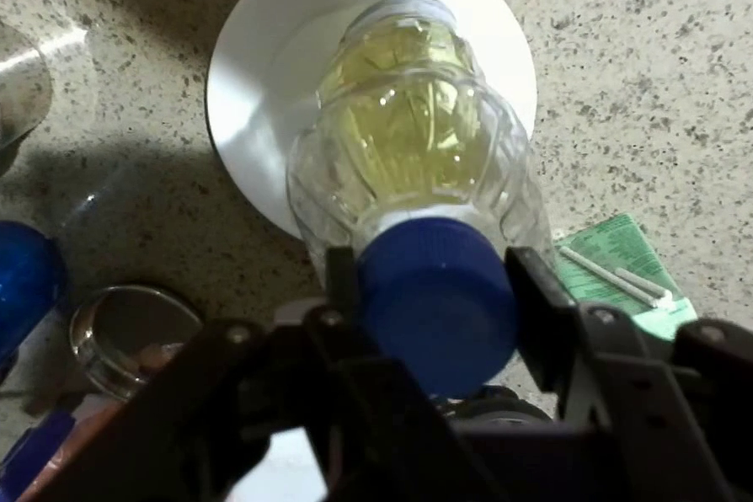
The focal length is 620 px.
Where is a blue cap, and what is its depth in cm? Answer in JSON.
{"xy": [435, 291], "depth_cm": 14.7}
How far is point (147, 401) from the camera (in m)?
0.099
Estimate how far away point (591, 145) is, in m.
0.431
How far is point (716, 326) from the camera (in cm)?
11.9
